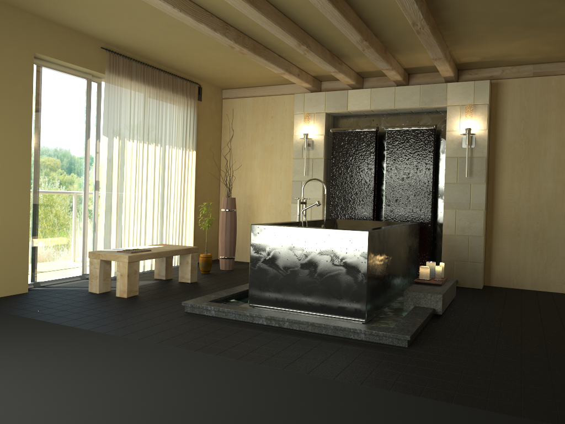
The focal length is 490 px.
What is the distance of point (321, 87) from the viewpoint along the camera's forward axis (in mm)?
6912

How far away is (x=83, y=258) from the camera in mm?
5513

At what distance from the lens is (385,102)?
619cm

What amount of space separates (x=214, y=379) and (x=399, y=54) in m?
4.28

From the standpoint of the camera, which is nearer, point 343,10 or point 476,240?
point 343,10

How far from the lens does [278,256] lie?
13.7ft

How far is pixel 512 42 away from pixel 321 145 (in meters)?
2.55

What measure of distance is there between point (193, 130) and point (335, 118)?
2008 mm

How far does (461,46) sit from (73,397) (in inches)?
191

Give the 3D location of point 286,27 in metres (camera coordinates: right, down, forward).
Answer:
(0.03, -1.62, 4.48)

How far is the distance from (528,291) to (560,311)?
3.54 feet

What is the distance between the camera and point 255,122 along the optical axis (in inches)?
291

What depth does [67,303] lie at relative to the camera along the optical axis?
4.29 m

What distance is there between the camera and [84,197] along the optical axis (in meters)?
5.50

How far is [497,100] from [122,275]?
4726 mm

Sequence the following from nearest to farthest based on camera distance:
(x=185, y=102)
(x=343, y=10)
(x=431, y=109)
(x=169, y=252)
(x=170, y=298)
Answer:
(x=343, y=10)
(x=170, y=298)
(x=169, y=252)
(x=431, y=109)
(x=185, y=102)

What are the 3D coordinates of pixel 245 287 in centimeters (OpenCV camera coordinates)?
(-37, 83, 492)

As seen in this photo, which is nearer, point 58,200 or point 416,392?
point 416,392

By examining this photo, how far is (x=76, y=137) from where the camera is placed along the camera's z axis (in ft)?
17.7

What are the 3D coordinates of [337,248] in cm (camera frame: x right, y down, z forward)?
(44, 36, 395)

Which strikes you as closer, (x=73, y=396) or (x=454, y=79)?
(x=73, y=396)

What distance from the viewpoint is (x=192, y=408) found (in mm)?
2264

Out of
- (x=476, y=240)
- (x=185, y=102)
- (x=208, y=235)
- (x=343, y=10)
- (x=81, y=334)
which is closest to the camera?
(x=81, y=334)
